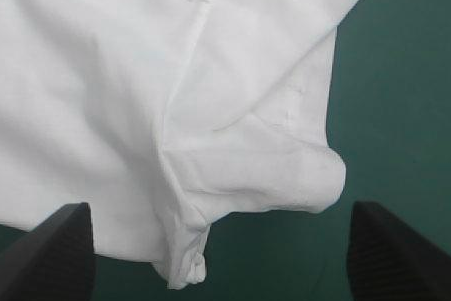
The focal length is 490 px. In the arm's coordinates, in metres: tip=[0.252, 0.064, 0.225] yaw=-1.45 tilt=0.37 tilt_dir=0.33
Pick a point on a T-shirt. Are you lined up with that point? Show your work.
T-shirt: pixel (118, 51)
Where the gripper would land: (233, 172)
Error right in the picture: about -0.061 m
Error up in the picture: about 0.060 m
Picture right, in the arm's axes = (cos(yaw), sin(yaw)) = (cos(-1.45), sin(-1.45)) = (0.121, -0.993)
Picture up, in the arm's axes = (-sin(yaw), cos(yaw)) = (0.993, 0.121)
Move = error right * picture right + error up * picture up = -0.061 * (0.121, -0.993) + 0.060 * (0.993, 0.121) = (0.052, 0.068) m
New position = tip + move = (0.252, 0.064) + (0.052, 0.068) = (0.304, 0.132) m
Distance to move = sqrt(0.052^2 + 0.068^2) = 0.086 m
Lined up (within 0.02 m)? 0.086 >= 0.02, so no
